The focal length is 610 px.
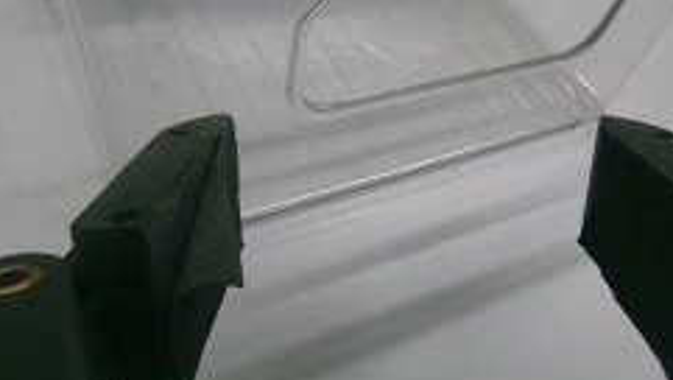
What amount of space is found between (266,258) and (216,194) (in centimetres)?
5.8

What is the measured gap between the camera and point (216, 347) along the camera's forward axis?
0.14m

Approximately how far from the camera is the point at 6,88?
17.1cm

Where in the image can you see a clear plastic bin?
[464, 43]

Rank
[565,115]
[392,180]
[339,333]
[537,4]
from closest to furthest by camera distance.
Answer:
[339,333], [392,180], [565,115], [537,4]

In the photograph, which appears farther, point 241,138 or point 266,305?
point 241,138

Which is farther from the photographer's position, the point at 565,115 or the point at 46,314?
the point at 565,115

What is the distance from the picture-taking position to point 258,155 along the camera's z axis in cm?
16.8

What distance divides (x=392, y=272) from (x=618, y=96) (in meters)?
0.12

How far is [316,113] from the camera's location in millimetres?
179

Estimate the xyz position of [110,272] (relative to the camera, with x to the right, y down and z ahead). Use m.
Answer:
(-0.027, 0.010, 0.076)

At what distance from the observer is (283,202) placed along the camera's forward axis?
6.32 inches

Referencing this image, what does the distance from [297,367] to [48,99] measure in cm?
10.0

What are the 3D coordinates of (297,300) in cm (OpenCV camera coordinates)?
(-0.9, 2.6, 14.6)

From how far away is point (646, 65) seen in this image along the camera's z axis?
0.22 metres

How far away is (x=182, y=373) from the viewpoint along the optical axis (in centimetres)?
8.4

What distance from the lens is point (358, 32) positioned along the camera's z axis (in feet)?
0.67

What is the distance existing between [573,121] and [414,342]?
3.92 inches
